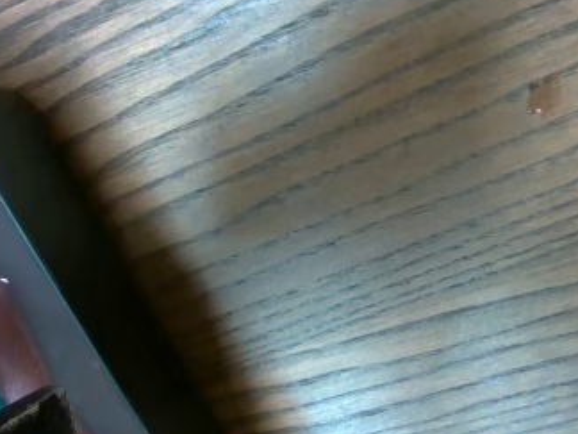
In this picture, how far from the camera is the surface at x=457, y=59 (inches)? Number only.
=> 6
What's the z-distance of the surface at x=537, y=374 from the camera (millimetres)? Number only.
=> 180
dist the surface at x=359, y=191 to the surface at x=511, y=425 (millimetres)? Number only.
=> 97
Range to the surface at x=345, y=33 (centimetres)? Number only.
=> 15
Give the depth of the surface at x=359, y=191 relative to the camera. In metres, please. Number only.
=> 0.16
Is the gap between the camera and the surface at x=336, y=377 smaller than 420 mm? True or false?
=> true
